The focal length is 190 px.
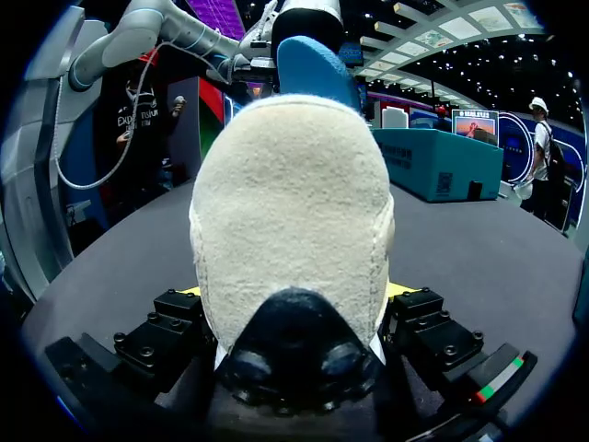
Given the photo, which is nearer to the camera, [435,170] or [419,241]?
[419,241]

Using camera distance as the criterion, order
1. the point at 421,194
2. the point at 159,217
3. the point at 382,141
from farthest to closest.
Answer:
the point at 382,141 → the point at 421,194 → the point at 159,217

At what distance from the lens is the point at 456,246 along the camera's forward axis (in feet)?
0.581

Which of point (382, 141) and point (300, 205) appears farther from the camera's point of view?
point (382, 141)

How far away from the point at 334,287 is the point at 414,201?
1.129 ft

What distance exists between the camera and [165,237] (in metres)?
0.220

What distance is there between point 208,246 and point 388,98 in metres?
7.217

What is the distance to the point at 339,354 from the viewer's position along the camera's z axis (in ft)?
0.150

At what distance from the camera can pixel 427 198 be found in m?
0.318

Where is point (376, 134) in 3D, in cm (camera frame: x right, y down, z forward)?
(23.5, -23.3, 52.3)

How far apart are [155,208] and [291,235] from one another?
0.406 m

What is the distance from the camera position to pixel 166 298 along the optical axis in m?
0.066

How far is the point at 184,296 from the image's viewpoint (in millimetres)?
72

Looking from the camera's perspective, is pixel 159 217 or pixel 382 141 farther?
pixel 382 141

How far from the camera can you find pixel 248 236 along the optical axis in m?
0.056

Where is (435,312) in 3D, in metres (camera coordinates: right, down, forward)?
(0.059, 0.044, 0.061)

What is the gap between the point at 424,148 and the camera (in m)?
0.308

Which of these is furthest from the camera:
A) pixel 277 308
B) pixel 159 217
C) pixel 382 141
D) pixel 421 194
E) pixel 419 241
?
pixel 382 141

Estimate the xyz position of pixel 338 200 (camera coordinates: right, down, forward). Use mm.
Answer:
(12, -4, 57)

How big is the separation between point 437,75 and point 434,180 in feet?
24.331

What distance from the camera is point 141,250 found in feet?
0.607

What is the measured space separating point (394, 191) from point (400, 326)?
1.235 ft

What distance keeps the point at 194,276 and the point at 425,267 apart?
0.218m
